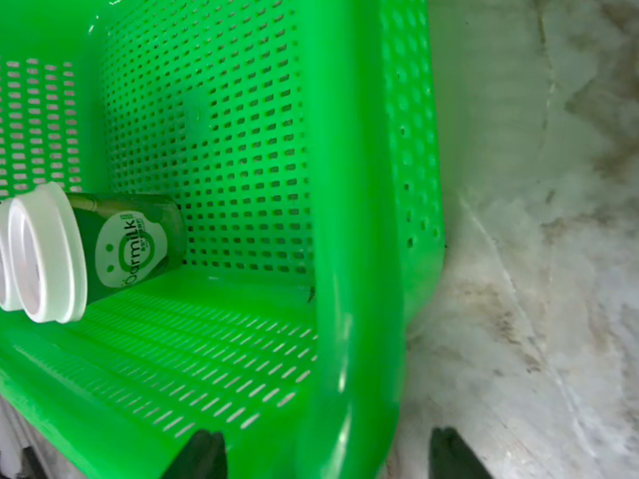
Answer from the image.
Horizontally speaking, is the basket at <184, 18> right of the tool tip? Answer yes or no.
no
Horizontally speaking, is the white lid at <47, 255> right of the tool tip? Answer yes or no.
no
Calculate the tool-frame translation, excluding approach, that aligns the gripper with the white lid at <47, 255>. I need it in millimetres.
The gripper should go 136 mm left and 31 mm down.
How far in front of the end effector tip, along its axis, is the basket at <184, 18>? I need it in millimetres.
Looks like 221 mm.
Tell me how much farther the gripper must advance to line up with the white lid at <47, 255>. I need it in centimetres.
11.7 cm in the pointing direction.
